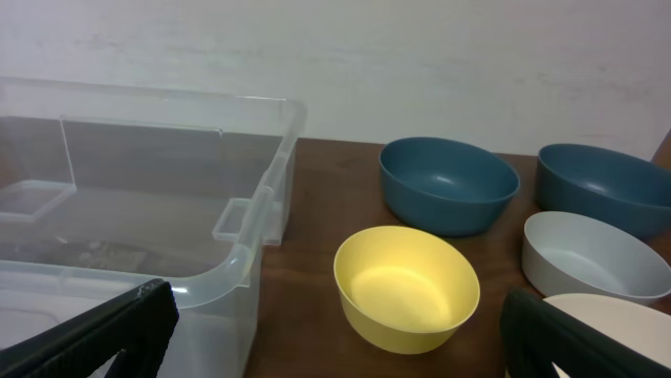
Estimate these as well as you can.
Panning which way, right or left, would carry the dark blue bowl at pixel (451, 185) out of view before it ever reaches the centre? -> left
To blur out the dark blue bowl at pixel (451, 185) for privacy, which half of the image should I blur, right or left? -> right
